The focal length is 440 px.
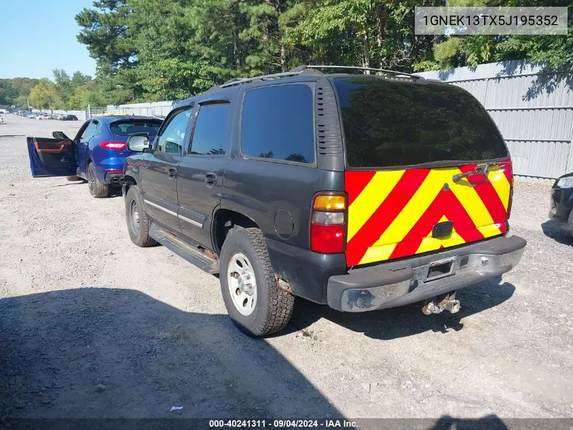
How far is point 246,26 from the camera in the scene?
22.7 meters

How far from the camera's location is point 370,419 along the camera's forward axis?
8.64ft

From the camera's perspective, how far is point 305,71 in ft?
11.1

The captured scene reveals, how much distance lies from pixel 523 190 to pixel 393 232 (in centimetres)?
793

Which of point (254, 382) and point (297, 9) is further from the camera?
point (297, 9)

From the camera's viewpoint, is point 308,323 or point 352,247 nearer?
point 352,247

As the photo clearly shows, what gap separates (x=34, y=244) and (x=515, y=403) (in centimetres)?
602

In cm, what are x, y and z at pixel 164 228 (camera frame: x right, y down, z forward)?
(-143, 16, 519)

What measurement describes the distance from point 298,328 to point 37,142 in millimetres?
8187

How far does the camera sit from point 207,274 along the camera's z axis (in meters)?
5.08

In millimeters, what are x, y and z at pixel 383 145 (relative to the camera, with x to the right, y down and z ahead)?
(643, -465, 2943)

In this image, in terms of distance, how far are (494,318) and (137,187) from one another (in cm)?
445

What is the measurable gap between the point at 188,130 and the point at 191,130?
70 mm

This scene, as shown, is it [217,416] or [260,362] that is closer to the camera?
[217,416]

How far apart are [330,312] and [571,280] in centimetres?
265

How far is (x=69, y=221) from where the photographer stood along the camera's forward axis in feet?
24.1

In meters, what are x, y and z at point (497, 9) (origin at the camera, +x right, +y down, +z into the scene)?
(5.45, -5.30, 11.43)

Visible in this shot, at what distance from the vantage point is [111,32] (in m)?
45.9

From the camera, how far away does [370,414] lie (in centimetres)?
268

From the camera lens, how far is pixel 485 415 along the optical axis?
2.65 metres

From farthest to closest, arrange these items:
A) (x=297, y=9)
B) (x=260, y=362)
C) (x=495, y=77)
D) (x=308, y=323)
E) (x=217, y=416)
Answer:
(x=297, y=9)
(x=495, y=77)
(x=308, y=323)
(x=260, y=362)
(x=217, y=416)

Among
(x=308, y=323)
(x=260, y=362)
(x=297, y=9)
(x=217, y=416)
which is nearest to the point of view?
(x=217, y=416)

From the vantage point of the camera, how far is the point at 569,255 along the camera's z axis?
17.9 feet
